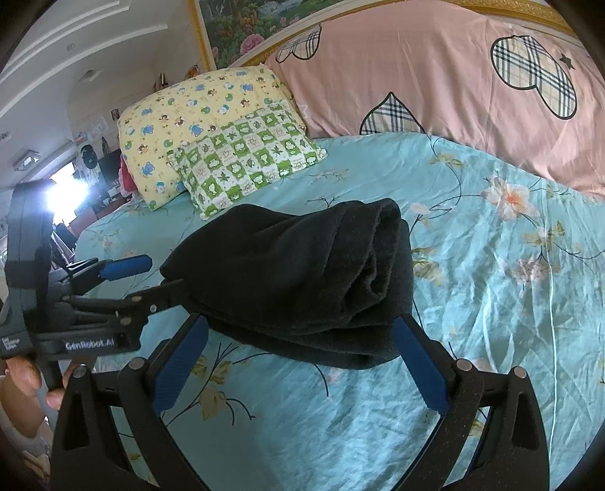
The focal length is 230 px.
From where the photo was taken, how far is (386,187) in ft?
1.14

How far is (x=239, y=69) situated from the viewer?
538mm

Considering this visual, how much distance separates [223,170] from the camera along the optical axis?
18.32 inches

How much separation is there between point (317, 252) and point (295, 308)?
0.144 ft

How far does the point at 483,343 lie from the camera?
13.1 cm

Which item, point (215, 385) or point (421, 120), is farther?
point (421, 120)

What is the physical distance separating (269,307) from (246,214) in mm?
130

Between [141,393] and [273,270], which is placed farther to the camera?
[273,270]

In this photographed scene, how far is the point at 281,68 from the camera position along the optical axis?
518mm

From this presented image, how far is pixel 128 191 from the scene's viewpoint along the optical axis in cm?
49.1

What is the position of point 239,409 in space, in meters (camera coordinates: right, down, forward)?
(-0.047, 0.123, 0.143)

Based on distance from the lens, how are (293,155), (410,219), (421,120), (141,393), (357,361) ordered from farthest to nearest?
1. (293,155)
2. (421,120)
3. (410,219)
4. (357,361)
5. (141,393)

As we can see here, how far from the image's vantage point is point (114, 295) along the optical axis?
0.29 m

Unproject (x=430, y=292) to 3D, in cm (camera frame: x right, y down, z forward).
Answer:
(11.6, 3.8, 18.4)

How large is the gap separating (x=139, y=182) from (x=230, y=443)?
0.56 m

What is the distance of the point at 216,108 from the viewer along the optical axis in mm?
500

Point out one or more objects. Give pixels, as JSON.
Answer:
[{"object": "sheet", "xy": [511, 302]}]

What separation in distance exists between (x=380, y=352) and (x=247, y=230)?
0.17 metres
